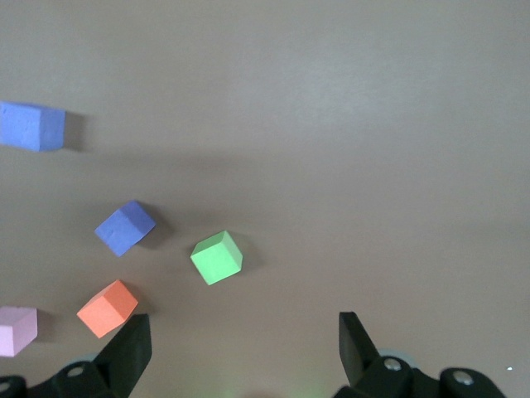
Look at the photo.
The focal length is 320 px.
With the camera looking straight north, which compass direction, west or east, leads from the green cube at <216, 256> toward the purple block at <129, 223>?
a: east
b: west
Answer:
b
To protect a centred gripper from the purple block at <129, 223>, on which side should a bumper pad go, right or left?
a: left
b: right
Answer:
a
